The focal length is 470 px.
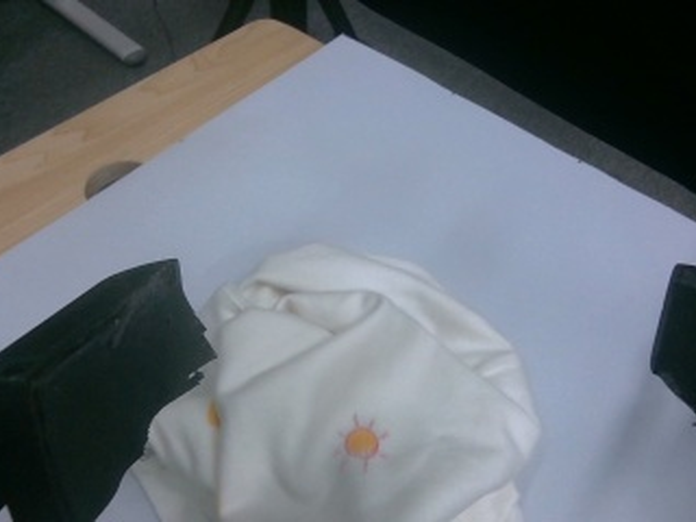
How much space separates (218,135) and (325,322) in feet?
0.621

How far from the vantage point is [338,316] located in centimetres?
23.8

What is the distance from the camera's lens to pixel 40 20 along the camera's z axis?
1403 millimetres

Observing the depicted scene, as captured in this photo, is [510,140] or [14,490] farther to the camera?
[510,140]

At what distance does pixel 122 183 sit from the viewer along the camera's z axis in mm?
322

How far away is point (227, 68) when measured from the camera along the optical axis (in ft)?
1.400

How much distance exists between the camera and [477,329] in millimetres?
271

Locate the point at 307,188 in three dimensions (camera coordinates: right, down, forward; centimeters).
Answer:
(-2.8, -5.1, 33.5)

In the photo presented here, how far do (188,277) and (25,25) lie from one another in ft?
5.018

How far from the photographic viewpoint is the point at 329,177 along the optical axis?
342 mm

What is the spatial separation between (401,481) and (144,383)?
0.459 ft

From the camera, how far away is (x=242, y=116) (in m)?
0.366

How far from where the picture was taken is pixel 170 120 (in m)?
0.388

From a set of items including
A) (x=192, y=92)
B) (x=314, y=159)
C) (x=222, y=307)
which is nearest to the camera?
(x=222, y=307)

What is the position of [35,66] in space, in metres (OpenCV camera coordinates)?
(-0.832, -0.520, 1.306)

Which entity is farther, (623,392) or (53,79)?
(53,79)

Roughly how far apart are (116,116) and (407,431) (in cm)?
33.7

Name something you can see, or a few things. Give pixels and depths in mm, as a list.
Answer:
- crumpled white cloth (370, 403): 207 mm
